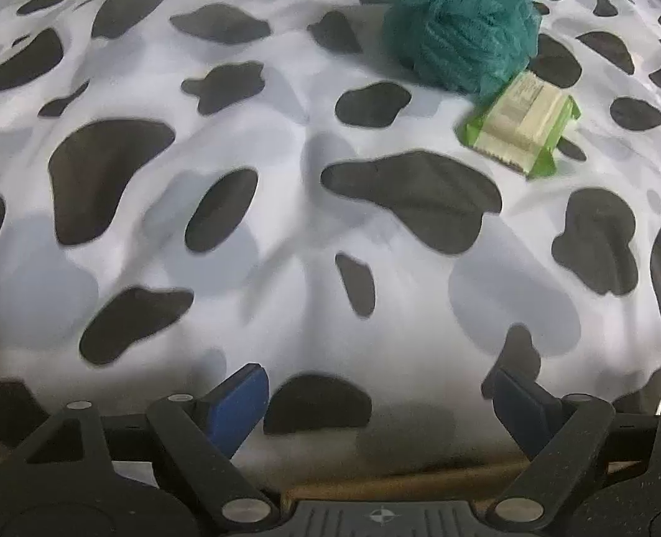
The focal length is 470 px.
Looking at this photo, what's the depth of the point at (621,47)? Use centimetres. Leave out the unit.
37.2
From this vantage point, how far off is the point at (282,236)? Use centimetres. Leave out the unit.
23.4
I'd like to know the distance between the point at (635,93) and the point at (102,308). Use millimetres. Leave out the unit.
427
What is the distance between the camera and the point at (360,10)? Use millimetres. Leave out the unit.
364
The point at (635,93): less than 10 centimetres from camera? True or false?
false
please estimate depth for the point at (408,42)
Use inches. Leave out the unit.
11.7
